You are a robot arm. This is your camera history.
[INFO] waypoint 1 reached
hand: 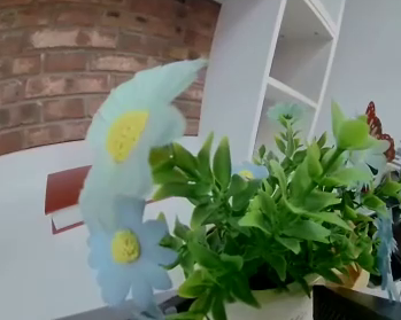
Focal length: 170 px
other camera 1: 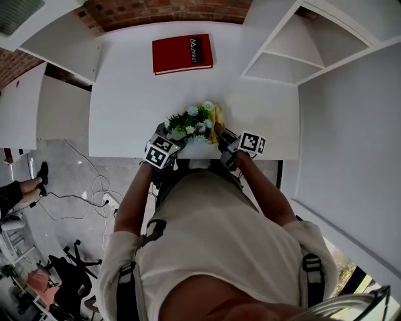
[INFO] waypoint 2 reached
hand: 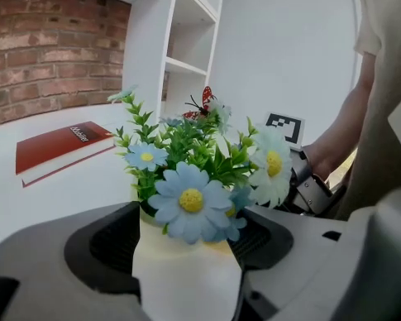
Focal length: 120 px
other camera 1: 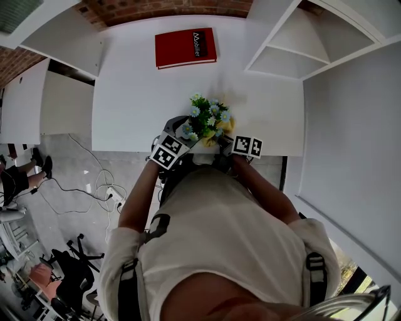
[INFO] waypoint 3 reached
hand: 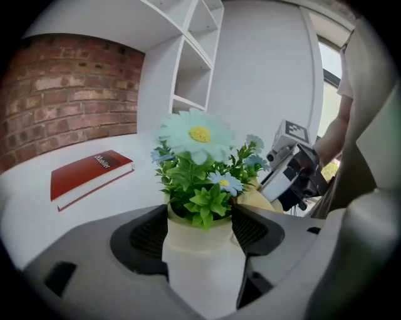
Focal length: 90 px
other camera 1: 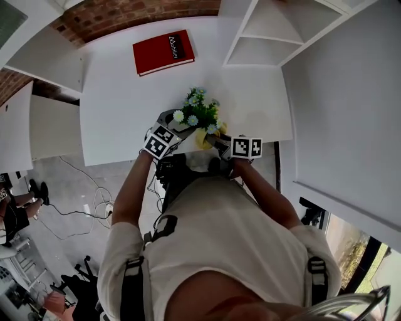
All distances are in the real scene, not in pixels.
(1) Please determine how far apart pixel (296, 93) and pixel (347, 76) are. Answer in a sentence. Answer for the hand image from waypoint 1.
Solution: Going straight from pixel (296, 93) to pixel (347, 76) covers 21.3 inches.
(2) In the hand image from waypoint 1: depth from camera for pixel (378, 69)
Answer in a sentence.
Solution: Looking through the camera, pixel (378, 69) is about 19.7 inches away.
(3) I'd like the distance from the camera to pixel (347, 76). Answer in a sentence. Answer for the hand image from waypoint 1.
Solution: The distance from the camera to pixel (347, 76) is 24.8 inches.
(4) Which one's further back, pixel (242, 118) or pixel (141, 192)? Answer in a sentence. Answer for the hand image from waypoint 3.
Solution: Of pixel (242, 118) and pixel (141, 192), the one sitting further away is pixel (242, 118).
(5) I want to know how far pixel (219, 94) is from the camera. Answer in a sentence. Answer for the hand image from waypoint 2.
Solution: Measured from the camera, pixel (219, 94) is 31.8 inches away.
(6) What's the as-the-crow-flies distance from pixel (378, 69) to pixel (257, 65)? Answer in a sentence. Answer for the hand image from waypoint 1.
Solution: The straight-line distance between pixel (378, 69) and pixel (257, 65) is 27.0 inches.
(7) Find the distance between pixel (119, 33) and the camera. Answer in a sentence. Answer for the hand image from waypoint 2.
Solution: The camera sees pixel (119, 33) at a depth of 11.4 inches.
